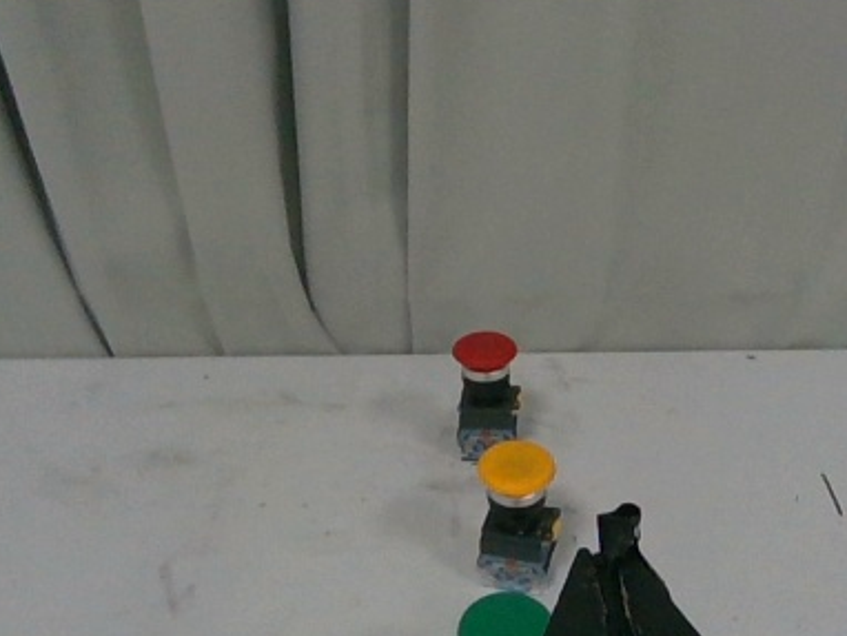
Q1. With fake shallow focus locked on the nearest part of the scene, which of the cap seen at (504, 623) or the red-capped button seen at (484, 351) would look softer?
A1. The red-capped button.

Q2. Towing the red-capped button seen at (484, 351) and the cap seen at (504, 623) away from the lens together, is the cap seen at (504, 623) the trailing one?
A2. Yes.

